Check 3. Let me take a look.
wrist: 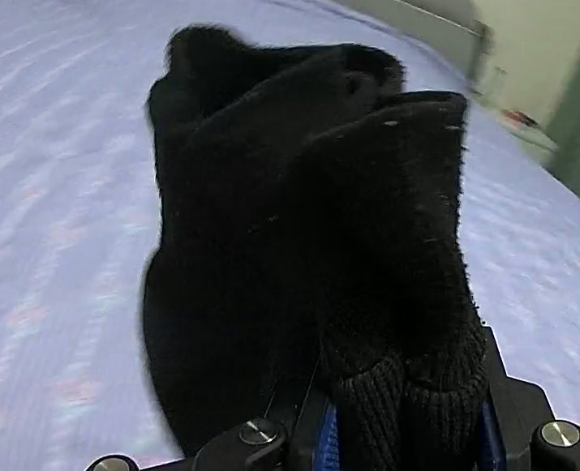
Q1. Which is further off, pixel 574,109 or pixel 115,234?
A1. Pixel 574,109

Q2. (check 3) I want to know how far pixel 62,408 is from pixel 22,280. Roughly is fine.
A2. 4 inches

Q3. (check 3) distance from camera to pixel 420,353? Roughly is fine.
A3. 4 inches

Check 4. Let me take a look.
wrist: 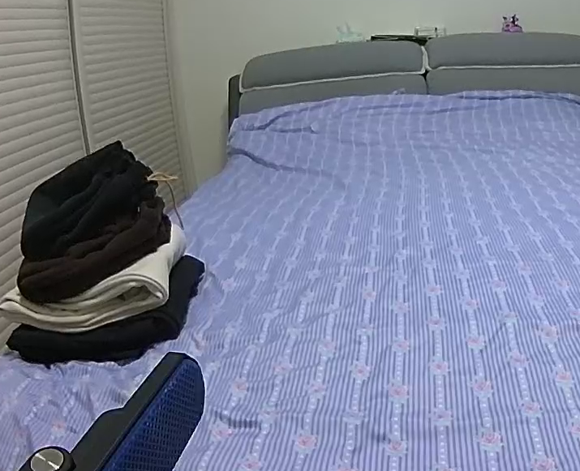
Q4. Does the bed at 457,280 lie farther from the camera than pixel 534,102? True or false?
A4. False

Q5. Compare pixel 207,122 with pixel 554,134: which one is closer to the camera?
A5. Pixel 554,134

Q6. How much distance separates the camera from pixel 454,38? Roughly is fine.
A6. 84 inches

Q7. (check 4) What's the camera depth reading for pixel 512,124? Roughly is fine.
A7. 65 inches

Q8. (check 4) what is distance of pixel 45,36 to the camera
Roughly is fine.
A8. 63 inches

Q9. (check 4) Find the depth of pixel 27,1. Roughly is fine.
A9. 58 inches

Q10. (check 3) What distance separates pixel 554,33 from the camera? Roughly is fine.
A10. 81 inches

